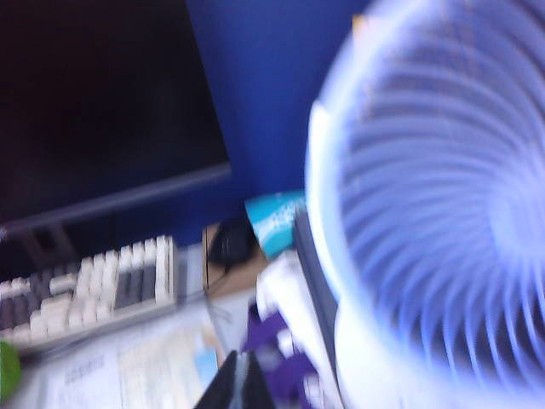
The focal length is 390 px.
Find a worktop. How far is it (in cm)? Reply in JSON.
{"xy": [192, 278], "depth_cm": 60.1}
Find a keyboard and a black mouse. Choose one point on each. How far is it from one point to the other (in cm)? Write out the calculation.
Keyboard: at (94, 290), depth ≈ 58.5 cm
Black mouse: at (228, 243), depth ≈ 60.1 cm
Gap across the image ≈ 21.0 cm
Depth gap = 60.1 - 58.5 = 1.6 cm
Straight-line distance = √(gap across the image² + depth gap²) = √(21.0² + 1.6²) = 21.1 cm
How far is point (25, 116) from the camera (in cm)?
42.3
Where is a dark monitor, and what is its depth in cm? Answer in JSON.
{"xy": [94, 95], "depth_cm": 42.7}
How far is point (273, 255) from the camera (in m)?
0.574
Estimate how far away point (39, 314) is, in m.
0.559
